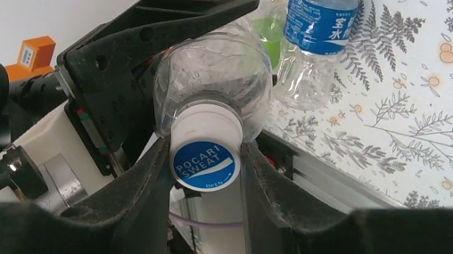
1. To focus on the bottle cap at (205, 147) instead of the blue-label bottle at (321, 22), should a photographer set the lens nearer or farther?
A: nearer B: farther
A
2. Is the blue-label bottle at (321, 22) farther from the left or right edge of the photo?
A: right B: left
B
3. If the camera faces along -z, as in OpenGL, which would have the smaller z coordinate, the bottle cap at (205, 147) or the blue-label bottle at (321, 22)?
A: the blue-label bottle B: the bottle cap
A
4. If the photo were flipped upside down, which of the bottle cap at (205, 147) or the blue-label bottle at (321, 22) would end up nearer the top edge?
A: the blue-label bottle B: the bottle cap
B
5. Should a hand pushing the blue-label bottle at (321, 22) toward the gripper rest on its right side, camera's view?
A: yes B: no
A
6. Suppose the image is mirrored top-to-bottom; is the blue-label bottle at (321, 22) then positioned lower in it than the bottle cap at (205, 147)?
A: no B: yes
B
